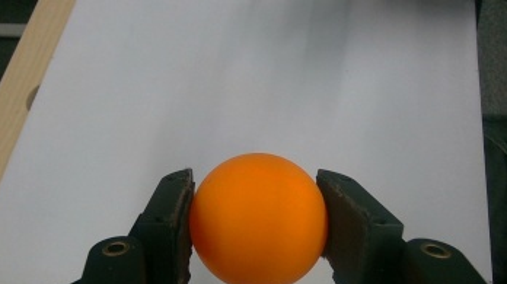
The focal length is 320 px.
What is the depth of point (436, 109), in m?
0.302
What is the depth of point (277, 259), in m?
0.073
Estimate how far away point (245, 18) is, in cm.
38.4
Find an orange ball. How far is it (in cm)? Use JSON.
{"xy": [258, 220], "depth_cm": 7.2}
